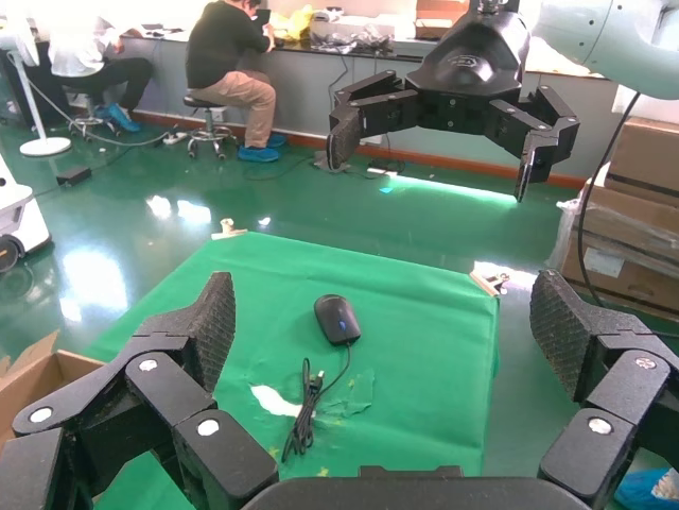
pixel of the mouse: (336, 319)
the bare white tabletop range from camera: not in view
